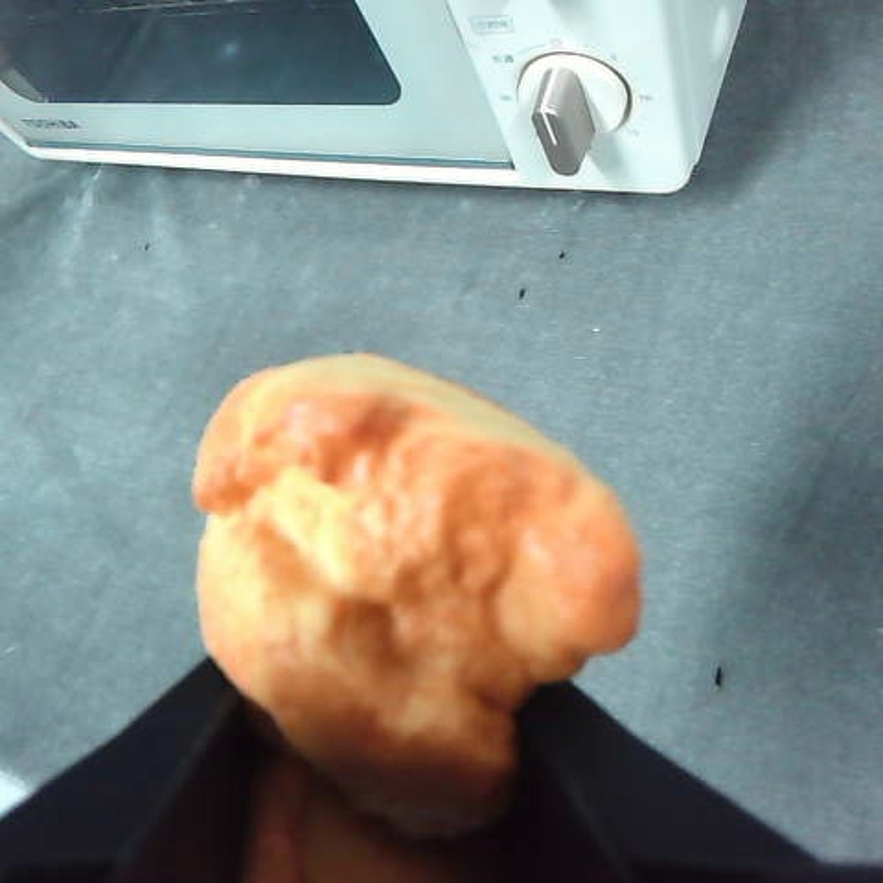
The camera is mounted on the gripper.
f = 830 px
- Quick check: width of the golden-orange bread (m)? Round it.
- 0.04 m
- Estimate depth: the golden-orange bread. Measure in m. Round it.
- 0.08 m
